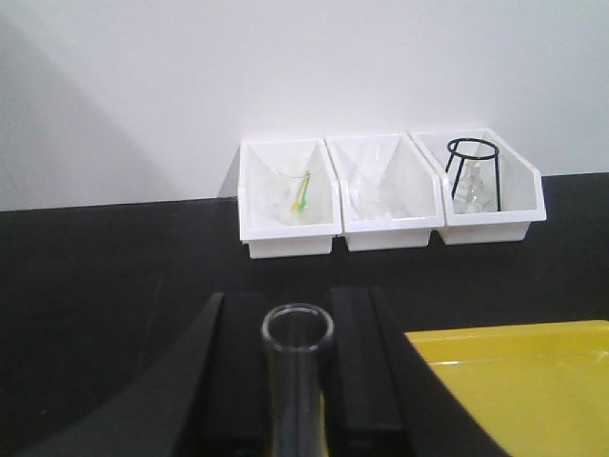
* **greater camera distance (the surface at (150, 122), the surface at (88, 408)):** surface at (150, 122)
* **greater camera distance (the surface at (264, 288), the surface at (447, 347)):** surface at (264, 288)
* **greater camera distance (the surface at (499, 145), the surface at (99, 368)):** surface at (499, 145)
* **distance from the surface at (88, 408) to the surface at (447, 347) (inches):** 16
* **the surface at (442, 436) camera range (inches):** 3
